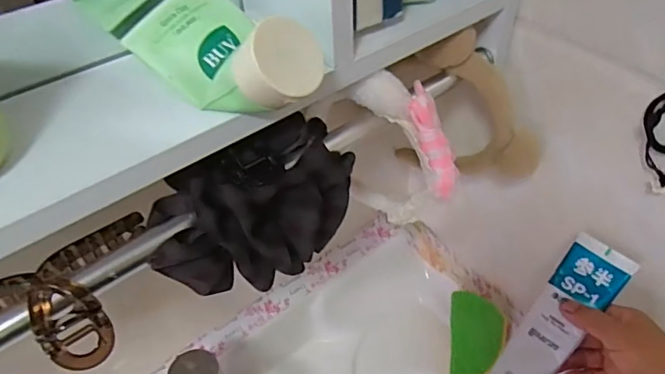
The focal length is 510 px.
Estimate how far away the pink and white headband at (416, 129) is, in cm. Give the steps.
Opposite edges: (391, 73), (391, 223)
Actual size ≈ 12.4 cm
Size in pixels = 223 - 73 = 150 px
Distance from the camera = focal length × actual size / size in pixels = 510 × 12.4 / 150 = 42.2 cm
